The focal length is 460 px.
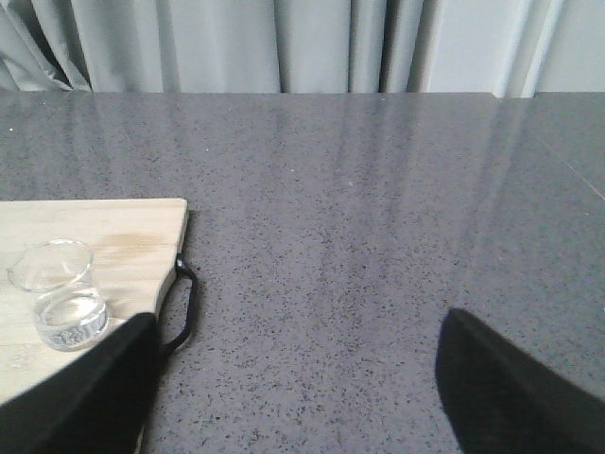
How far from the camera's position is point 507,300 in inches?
15.25

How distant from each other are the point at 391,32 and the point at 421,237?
411 millimetres

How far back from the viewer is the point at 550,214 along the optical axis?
1.616 ft

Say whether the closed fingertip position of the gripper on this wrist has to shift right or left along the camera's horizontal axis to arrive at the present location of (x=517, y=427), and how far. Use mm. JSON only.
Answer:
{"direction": "right", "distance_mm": 35}

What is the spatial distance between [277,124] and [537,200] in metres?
0.346

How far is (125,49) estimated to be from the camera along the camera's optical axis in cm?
70.7

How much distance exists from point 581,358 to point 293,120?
460 mm

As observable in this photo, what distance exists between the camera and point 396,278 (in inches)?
15.93

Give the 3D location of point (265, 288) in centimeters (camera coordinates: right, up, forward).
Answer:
(-3.5, -6.1, 39.0)

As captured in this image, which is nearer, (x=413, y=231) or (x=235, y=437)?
(x=235, y=437)

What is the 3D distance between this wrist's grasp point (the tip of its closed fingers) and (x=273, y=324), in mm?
248

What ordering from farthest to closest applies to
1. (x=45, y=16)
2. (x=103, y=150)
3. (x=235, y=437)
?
(x=45, y=16) > (x=103, y=150) > (x=235, y=437)

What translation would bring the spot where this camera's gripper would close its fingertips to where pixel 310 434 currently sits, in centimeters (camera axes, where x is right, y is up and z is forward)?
(0.2, -10.2, 17.0)

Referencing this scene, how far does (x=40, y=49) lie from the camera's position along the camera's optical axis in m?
0.680

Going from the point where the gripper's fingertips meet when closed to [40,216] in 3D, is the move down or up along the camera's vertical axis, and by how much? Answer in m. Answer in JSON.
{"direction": "up", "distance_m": 0.033}

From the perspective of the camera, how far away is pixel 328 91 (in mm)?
753

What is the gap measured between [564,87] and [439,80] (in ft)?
0.682

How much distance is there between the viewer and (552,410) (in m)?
0.072

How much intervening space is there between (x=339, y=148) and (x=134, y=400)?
0.525 metres

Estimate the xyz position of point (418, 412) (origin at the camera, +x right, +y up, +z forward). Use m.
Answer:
(0.073, -0.127, 0.302)

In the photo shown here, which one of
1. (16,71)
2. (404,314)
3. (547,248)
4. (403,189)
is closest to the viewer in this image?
(404,314)

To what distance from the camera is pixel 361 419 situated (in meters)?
0.297

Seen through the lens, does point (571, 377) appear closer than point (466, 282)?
Yes

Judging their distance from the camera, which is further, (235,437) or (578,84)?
(578,84)

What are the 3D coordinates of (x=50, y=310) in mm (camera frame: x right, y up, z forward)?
(-171, -63, 313)

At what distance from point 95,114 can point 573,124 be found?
2.254 ft

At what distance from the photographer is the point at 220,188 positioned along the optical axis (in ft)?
1.693
